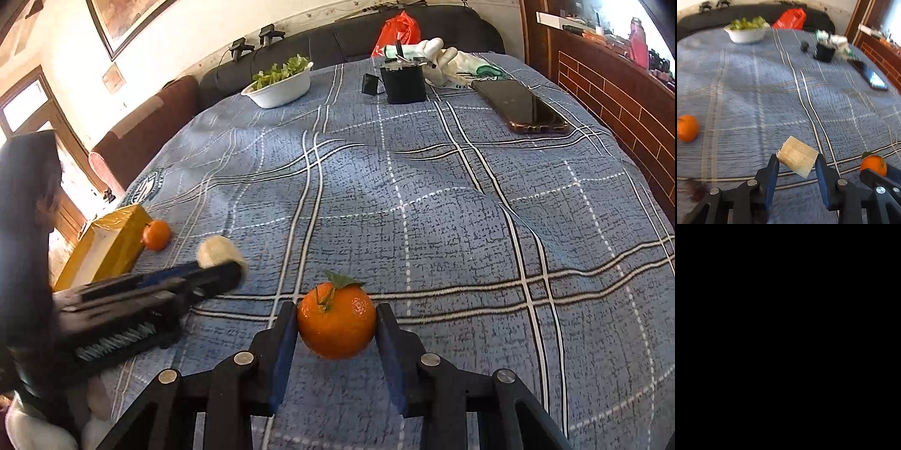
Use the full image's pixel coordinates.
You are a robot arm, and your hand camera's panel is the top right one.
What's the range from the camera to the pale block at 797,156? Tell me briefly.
Seen from the camera, the pale block at 797,156 lies at a depth of 4.5 in.
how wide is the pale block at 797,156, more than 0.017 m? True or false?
true
